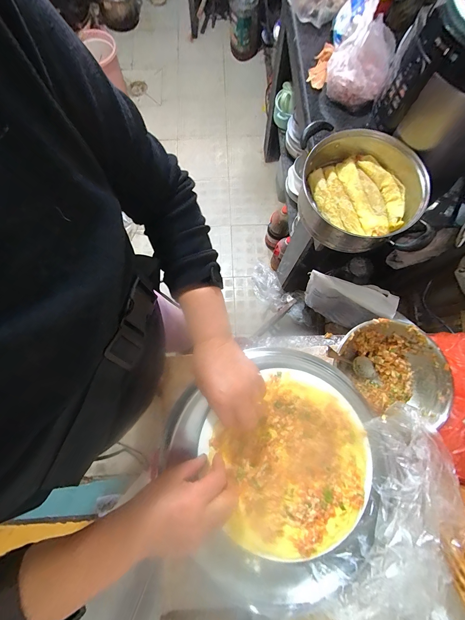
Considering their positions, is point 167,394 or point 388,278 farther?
point 388,278

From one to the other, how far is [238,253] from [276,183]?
429 mm

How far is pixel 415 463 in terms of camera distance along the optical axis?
0.336 meters

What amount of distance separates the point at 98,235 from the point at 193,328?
0.542 feet

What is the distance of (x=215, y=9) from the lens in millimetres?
1703

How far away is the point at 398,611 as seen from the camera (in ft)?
0.952

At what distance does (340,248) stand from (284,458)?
430 millimetres

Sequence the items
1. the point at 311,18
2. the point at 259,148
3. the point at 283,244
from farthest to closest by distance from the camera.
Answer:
the point at 259,148 > the point at 283,244 > the point at 311,18

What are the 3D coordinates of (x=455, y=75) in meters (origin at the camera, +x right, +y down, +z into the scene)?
(0.366, -0.385, 0.423)

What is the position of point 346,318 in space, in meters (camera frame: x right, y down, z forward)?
(0.402, 0.032, 0.908)

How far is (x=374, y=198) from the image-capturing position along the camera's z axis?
58.4 centimetres

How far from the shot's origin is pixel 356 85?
1.968 feet

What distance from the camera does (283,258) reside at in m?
1.199

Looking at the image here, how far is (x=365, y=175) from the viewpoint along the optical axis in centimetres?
58.6

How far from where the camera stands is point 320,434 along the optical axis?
366 millimetres

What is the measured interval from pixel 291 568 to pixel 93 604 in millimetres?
375

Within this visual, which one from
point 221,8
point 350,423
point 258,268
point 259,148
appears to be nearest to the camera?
point 350,423

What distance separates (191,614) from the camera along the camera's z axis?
0.413 meters

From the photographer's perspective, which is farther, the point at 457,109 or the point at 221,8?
the point at 221,8

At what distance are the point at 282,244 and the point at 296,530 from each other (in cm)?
100.9

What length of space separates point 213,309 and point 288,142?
103.9 cm

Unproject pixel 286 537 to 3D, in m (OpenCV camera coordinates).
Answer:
(0.070, 0.294, 0.333)

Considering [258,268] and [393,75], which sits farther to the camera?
[258,268]
